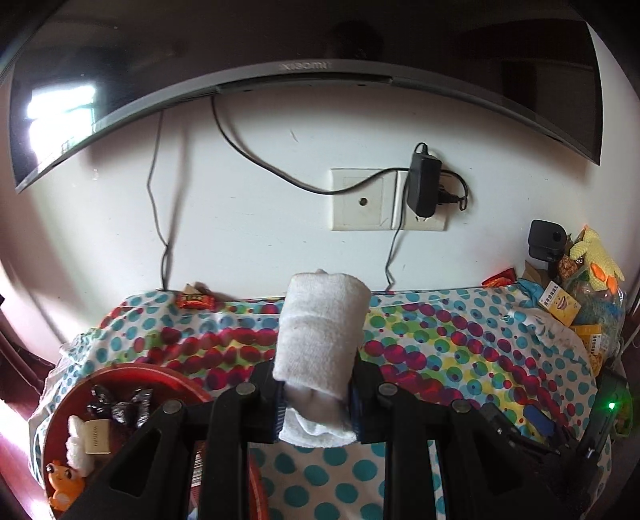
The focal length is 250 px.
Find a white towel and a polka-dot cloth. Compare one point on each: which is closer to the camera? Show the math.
White towel: pixel (325, 309), depth ≈ 9.7 cm
Polka-dot cloth: pixel (476, 345), depth ≈ 29.6 cm
Comparison: 9.7 < 29.6
Closer: white towel
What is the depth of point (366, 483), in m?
0.173
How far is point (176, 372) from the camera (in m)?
0.237
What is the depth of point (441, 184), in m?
0.285
